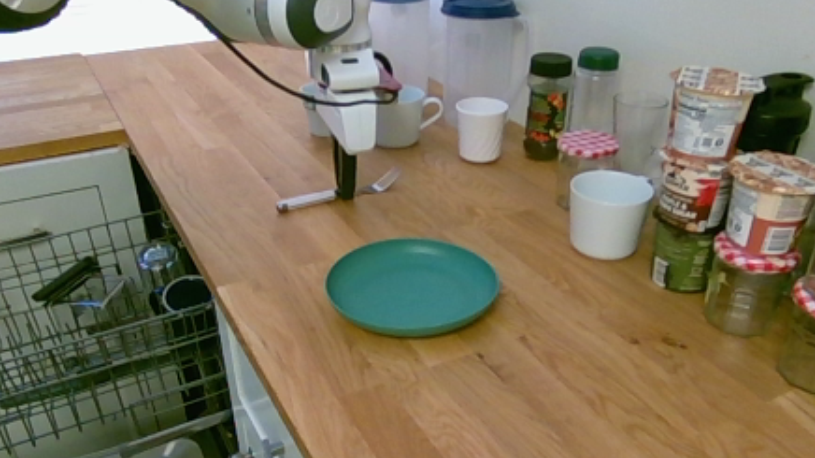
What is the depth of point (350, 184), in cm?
101.5
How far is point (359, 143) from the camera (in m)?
0.909
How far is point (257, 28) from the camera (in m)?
0.830
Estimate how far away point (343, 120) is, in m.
0.892
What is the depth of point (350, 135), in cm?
90.2
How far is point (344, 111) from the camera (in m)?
0.889
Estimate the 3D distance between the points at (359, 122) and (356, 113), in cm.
1.2
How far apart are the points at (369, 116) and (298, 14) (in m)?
0.153
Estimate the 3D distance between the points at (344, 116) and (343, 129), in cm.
1.6
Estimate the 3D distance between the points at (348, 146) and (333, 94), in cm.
6.6
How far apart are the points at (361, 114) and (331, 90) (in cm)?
4.6
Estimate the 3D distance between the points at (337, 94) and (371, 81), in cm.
4.5
